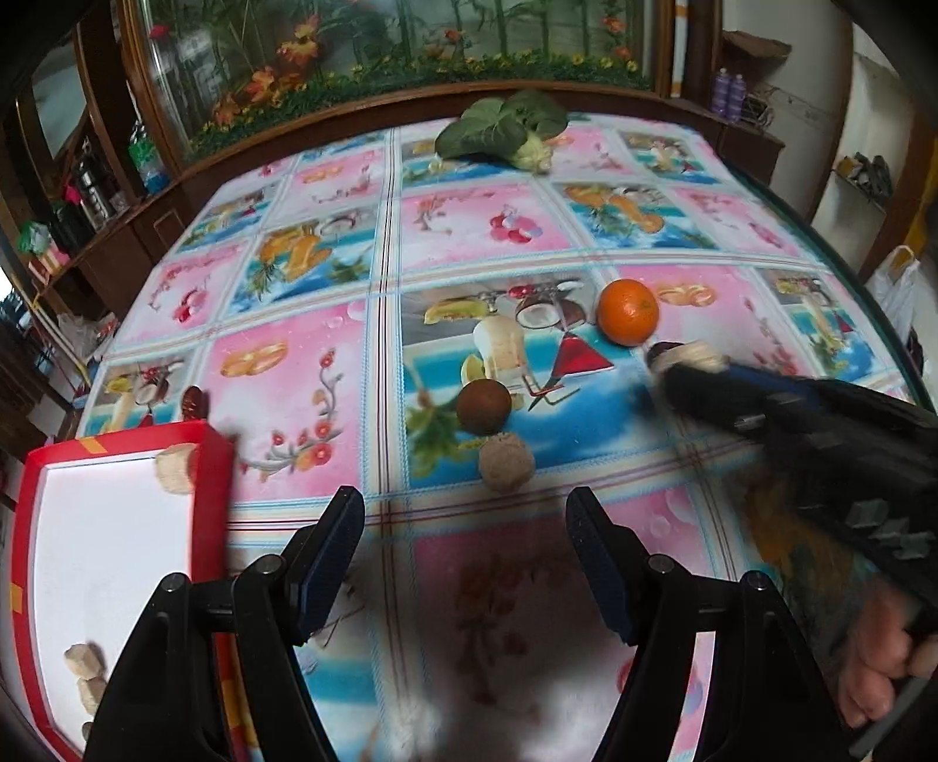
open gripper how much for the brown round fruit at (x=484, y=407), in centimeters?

2.4 cm

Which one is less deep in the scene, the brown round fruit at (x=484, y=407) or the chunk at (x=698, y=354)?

the chunk

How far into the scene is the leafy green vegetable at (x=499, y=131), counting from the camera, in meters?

0.292 m

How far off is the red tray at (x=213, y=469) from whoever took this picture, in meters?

0.143 m

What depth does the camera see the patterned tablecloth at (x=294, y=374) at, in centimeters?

19.4 cm

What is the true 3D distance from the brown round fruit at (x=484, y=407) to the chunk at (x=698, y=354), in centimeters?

8.8 cm

